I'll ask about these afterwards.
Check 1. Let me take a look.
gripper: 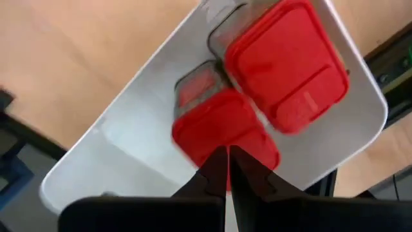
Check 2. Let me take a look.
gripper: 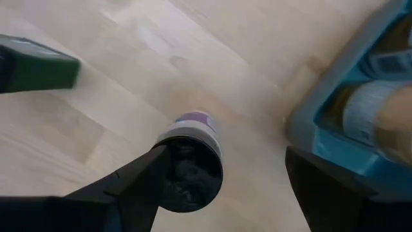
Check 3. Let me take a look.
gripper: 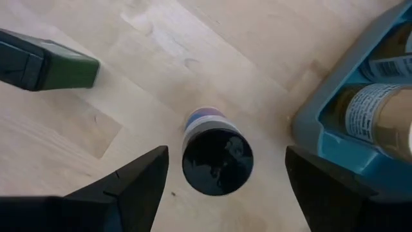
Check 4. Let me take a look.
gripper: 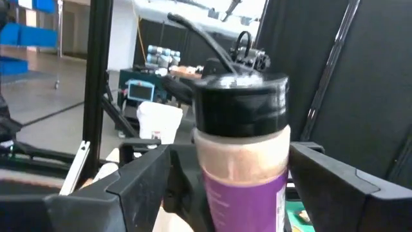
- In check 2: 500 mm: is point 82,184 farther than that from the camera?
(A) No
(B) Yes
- A
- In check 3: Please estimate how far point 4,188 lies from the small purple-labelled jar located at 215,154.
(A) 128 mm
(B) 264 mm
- B
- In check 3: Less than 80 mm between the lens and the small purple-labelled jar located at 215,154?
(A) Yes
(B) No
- B
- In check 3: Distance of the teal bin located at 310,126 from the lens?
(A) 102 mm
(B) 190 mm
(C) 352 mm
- B
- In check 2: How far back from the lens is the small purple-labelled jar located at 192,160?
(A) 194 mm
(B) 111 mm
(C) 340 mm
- B
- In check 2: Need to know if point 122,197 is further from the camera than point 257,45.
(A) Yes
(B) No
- B
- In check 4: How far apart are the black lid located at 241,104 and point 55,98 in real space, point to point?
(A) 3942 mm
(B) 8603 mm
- A
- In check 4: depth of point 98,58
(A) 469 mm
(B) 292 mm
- A
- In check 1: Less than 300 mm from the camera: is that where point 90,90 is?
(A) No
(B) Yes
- B
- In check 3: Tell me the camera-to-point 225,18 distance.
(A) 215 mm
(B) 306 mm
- A
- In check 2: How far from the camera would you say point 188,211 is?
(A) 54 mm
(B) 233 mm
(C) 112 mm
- C
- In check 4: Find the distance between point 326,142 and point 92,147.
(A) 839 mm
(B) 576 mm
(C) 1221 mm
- C
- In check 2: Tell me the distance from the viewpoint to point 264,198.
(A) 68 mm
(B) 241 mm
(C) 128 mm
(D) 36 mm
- B
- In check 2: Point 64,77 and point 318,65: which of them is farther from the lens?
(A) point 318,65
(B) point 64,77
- A
